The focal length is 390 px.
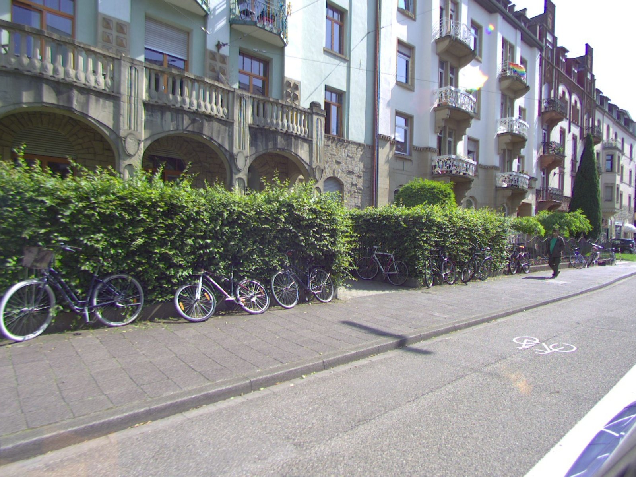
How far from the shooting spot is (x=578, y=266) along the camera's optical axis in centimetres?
1908

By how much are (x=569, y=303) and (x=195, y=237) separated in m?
8.56

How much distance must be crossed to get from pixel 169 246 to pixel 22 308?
6.62ft

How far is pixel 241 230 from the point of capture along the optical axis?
689cm

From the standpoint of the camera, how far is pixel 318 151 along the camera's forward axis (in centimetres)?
1338

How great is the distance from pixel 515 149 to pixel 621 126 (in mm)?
32252

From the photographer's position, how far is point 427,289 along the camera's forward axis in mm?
10188

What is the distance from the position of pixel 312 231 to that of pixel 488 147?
2247 cm

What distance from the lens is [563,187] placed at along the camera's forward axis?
1455 inches

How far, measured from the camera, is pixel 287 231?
747 cm

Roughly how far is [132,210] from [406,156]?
16832 millimetres

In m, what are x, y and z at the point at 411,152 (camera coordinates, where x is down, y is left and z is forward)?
(-4.35, -4.87, 20.89)

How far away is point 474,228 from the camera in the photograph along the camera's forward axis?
40.7 feet

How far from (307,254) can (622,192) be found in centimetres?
5198

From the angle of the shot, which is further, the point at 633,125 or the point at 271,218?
the point at 633,125

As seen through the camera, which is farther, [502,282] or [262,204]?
[502,282]

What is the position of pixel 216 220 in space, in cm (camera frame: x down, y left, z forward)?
(-29, 172, 652)

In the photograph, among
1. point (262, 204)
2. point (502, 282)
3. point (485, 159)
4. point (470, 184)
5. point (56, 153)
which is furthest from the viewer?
point (485, 159)

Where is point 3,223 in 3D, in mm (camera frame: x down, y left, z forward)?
(-168, 3745, 4499)

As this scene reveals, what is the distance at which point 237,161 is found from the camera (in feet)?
36.8

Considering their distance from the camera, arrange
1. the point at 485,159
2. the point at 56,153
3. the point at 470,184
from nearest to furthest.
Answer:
1. the point at 56,153
2. the point at 470,184
3. the point at 485,159

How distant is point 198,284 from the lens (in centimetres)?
618

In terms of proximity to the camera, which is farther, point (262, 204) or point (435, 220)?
point (435, 220)
